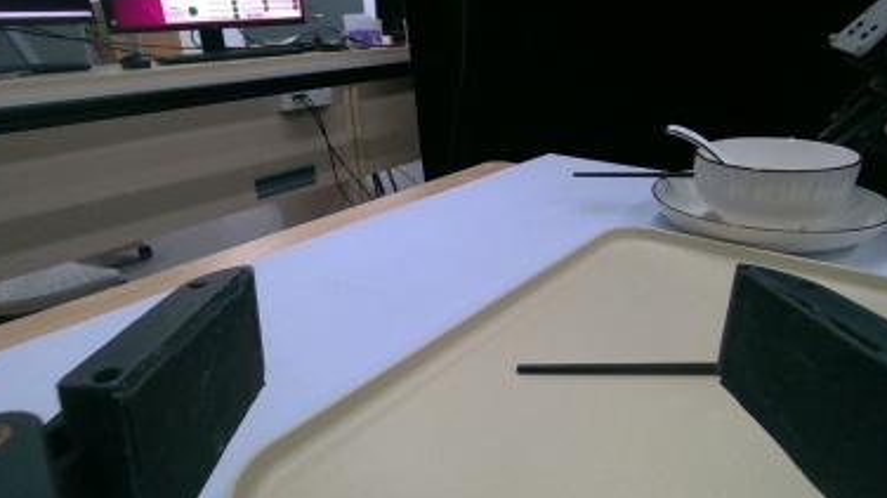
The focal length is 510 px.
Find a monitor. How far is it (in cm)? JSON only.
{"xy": [211, 3], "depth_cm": 148.8}
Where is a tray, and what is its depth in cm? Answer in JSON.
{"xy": [465, 451], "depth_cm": 22.8}
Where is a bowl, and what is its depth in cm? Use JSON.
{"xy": [782, 185], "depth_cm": 36.4}
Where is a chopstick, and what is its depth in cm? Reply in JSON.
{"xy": [678, 369], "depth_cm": 26.9}
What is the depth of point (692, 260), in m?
0.392
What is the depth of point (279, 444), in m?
0.227
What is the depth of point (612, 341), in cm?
30.0
